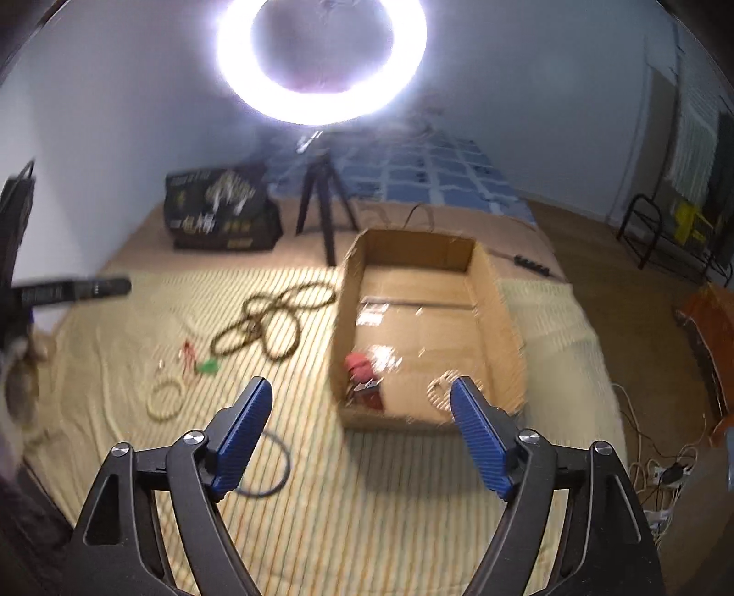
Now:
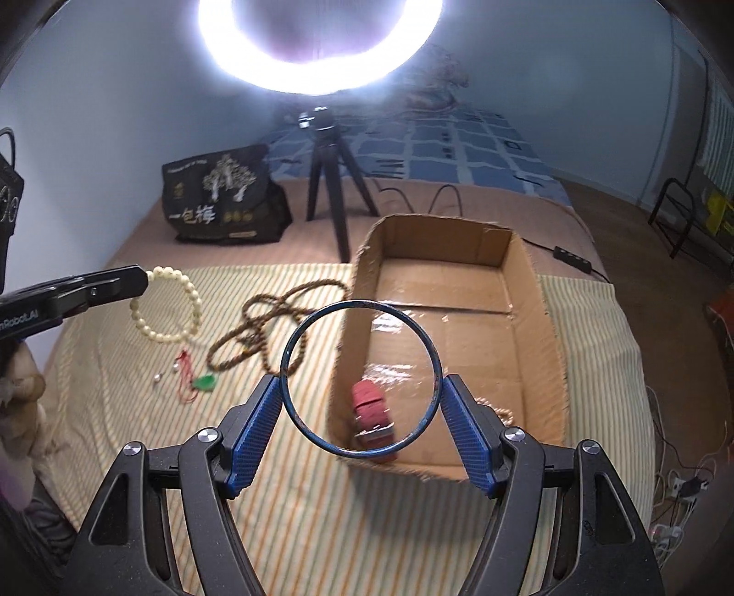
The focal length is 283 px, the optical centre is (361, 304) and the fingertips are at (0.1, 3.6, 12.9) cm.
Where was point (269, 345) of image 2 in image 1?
[267, 335]
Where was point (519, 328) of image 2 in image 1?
[482, 319]
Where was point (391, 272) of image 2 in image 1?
[372, 275]
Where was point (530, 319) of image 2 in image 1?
[492, 312]
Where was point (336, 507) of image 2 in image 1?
[333, 469]
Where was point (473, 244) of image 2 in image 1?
[441, 252]
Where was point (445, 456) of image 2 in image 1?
[426, 418]
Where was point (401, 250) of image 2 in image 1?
[380, 257]
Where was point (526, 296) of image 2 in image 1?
[488, 294]
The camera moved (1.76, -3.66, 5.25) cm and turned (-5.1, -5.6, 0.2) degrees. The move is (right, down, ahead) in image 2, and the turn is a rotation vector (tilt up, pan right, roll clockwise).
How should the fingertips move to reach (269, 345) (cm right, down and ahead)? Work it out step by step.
Match in image 1: (267, 335)
Lens distortion: small
Without the rotation = (267, 335) rotated by (5.1, 5.6, -0.2) degrees = (297, 309)
Disparity in y = 309 - 345 = -36 px
Pixels from centre = 309 - 304 = 5 px
Depth = (focal length · move down - pixels from centre · move ahead) / disparity = (283 · (-3.66) - 5 · 5.25) / (-36) = (-1035.78 - 26.25) / (-36) = -1062.03 / (-36) = 29.5 cm
Right of the camera ≈ -10.0 cm
Down from the camera ≈ 4.5 cm
Offset = (right, down, depth) - fingertips = (-10.0, 4.5, 29.5) - (0.1, 3.6, 12.9) = (-10.1, 0.9, 16.6) cm
Between the fingers? no
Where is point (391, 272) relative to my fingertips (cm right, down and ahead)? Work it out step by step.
Match in image 1: (372, 275)
Lens distortion: small
Without the rotation = (372, 275) rotated by (5.1, 5.6, -0.2) degrees = (400, 249)
Disparity in y = 249 - 272 = -23 px
Pixels from centre = 249 - 304 = -55 px
Depth = (focal length · move down - pixels from centre · move ahead) / disparity = (283 · (-3.66) - (-55) · 5.25) / (-23) = (-1035.78 - (-288.75)) / (-23) = -747.03 / (-23) = 32.5 cm
Right of the camera = (x - centre x) · depth / focal length = (391 - 361) · 32.5 / 283 = 3.4 cm
Down from the camera = (y - centre y) · depth / focal length = (272 - 304) · 32.5 / 283 = -3.7 cm
Offset = (right, down, depth) - fingertips = (3.4, -3.7, 32.5) - (0.1, 3.6, 12.9) = (3.3, -7.3, 19.6) cm
Between the fingers? no
